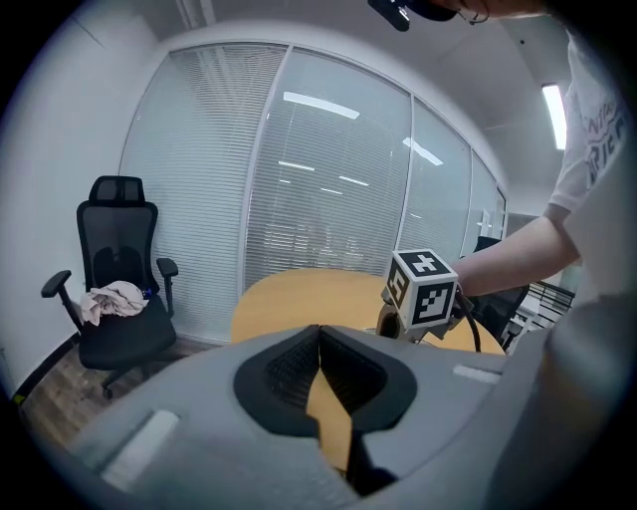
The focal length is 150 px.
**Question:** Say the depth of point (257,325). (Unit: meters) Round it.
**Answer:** 0.34 m

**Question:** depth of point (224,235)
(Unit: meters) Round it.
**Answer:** 0.86 m

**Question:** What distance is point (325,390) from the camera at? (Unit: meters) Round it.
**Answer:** 0.20 m

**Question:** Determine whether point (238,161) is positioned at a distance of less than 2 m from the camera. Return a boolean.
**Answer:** true

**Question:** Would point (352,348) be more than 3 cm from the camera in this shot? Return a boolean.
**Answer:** true

